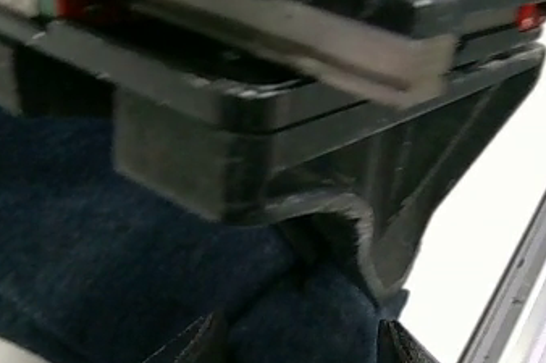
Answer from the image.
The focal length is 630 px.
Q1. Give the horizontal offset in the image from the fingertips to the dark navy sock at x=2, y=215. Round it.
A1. Left 7 cm.

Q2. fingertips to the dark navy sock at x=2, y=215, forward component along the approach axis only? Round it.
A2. Around 2 cm.

